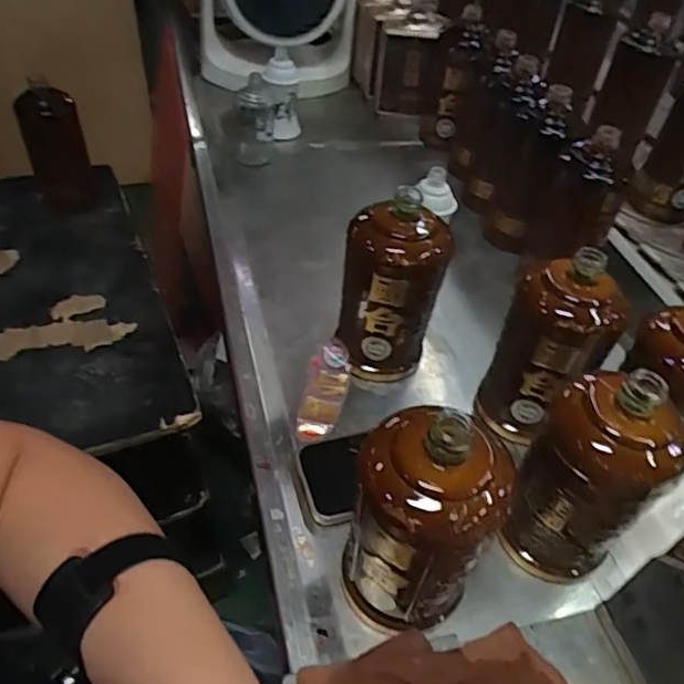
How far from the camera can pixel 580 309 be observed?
488 mm

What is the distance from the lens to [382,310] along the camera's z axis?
1.783 feet

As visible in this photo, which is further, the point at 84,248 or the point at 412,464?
the point at 84,248

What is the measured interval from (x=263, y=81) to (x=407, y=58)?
8.94 inches

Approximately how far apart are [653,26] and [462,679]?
0.82 m

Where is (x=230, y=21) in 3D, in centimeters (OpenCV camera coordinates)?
(-17.5, -50.5, 99.7)

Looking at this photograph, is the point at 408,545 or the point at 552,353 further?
the point at 552,353

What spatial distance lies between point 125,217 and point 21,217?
15.6cm

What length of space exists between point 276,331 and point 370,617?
29.2cm

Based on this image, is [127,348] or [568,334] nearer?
[568,334]

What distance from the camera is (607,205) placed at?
630mm

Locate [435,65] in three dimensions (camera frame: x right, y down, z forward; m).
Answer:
(0.135, -0.398, 0.902)

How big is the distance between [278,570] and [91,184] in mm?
698

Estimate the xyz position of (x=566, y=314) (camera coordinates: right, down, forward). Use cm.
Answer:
(17.9, -2.2, 49.1)

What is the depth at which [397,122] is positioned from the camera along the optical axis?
96.1 centimetres

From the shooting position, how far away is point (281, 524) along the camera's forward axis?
478 mm

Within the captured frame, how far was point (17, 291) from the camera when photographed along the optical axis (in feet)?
2.76

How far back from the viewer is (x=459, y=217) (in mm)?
846

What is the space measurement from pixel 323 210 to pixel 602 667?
63.5cm

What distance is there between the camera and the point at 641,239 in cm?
79.9

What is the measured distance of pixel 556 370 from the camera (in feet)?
1.65

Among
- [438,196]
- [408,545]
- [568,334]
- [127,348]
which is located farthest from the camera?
[127,348]

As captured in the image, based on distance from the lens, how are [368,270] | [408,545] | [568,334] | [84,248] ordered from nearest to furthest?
[408,545]
[568,334]
[368,270]
[84,248]
